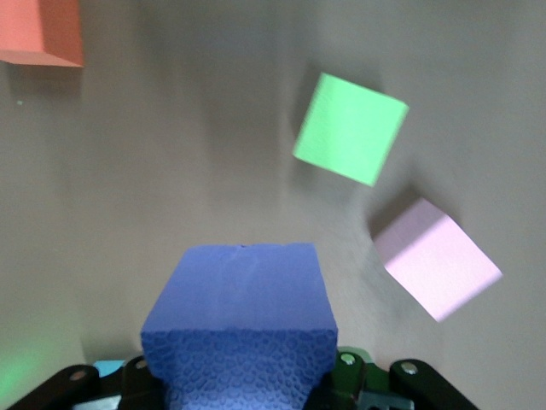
> I need to know which is nearer the camera, the spot at pixel column 29, row 325 or the purple block near column 240, row 318.
Of the purple block near column 240, row 318 and the spot at pixel column 29, row 325, the one nearer the lens is the purple block near column 240, row 318.
> camera to the spot at pixel column 91, row 364 distance pls
I need it in inches.
The camera sees the spot at pixel column 91, row 364 at a depth of 14.8in.
> whats closer to the camera the spot at pixel column 44, row 234 or the spot at pixel column 309, row 342
When the spot at pixel column 44, row 234 and the spot at pixel column 309, row 342 are compared by distance to the camera, the closer is the spot at pixel column 309, row 342.
